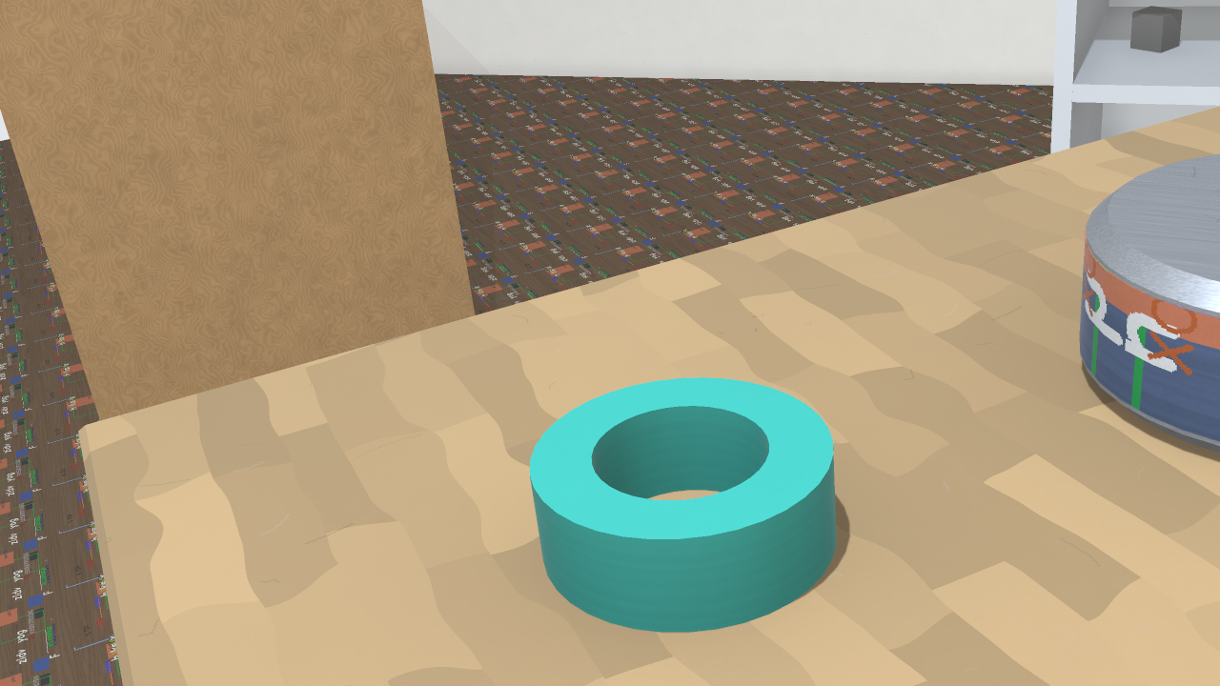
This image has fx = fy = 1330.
**Question:** What's the depth to the roll of tape in mm? No need to be exact.
**Answer:** 215 mm.

**Question:** How wide is the roll of tape from the gripper's point of view in mm? No need to be exact.
**Answer:** 52 mm.

